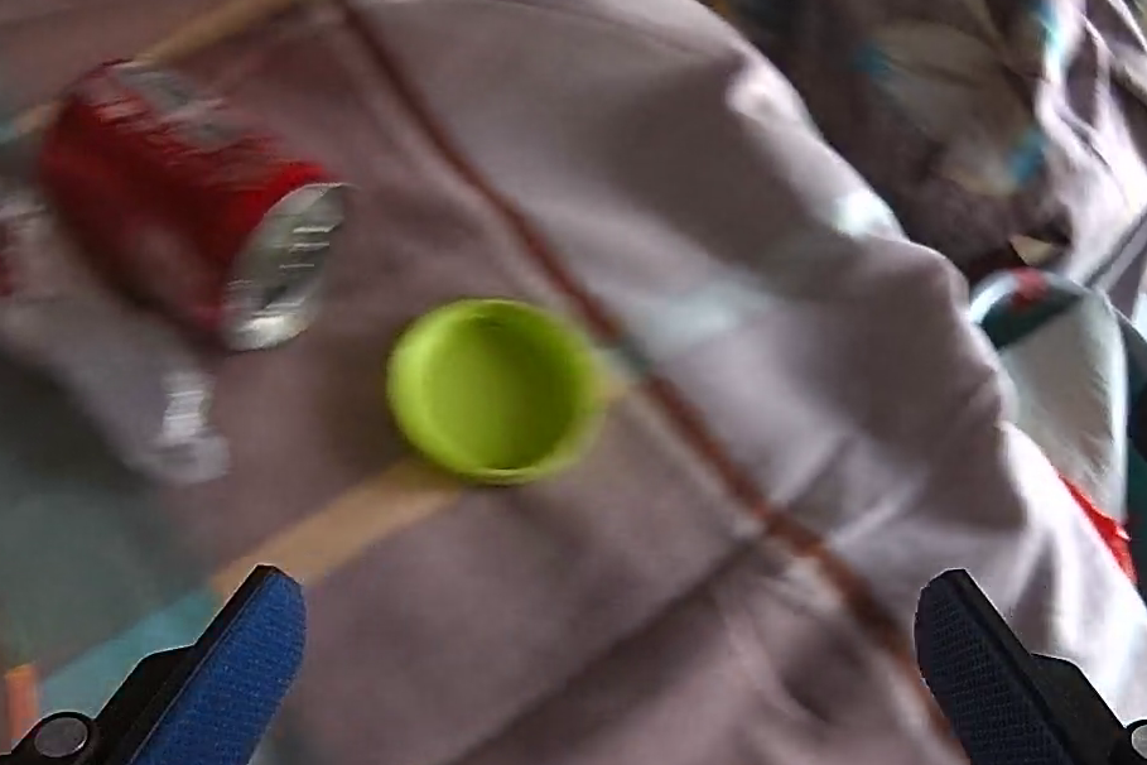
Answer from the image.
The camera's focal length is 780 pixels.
Query: Scanning the image like a line of English text, which would you come to first, the red soda can @ column 182, row 198 or the lime green lid @ column 497, row 386? Format: JSON
Result: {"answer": "the red soda can"}
Query: In photo terms, if a rope tied to the red soda can @ column 182, row 198 is pulled rightwards, does the red soda can @ column 182, row 198 move toward the centre or away from the centre? Format: JSON
Result: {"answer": "toward the centre"}
